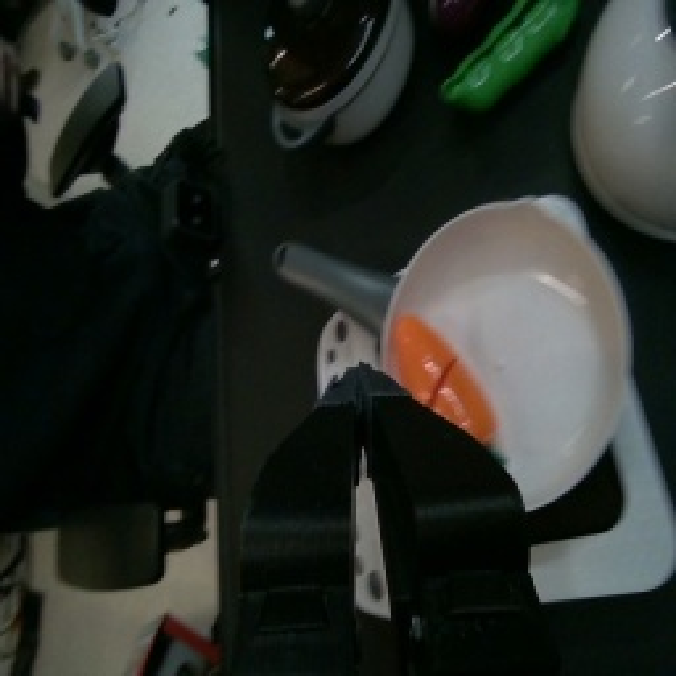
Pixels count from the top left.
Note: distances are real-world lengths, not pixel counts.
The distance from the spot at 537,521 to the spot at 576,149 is 0.159 metres.
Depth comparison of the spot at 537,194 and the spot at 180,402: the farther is the spot at 180,402.
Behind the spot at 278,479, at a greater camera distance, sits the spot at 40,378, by 0.448 metres.
